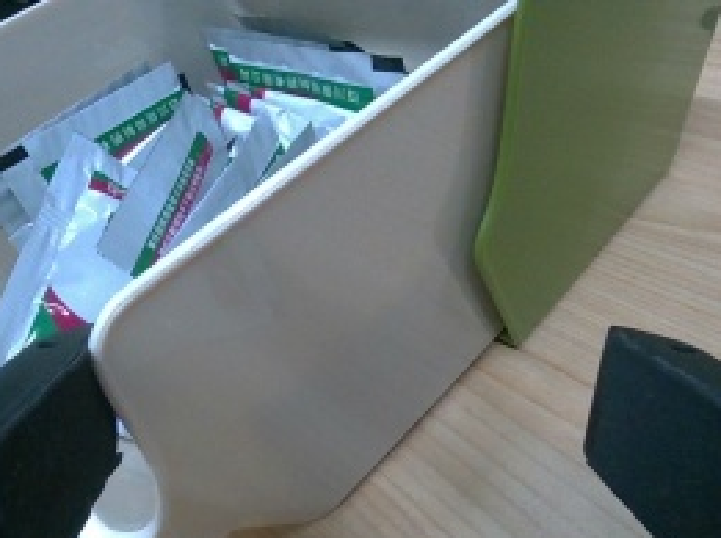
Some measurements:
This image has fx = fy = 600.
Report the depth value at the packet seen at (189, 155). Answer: 7.3 inches
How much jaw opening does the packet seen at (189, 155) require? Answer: 0.7 inches
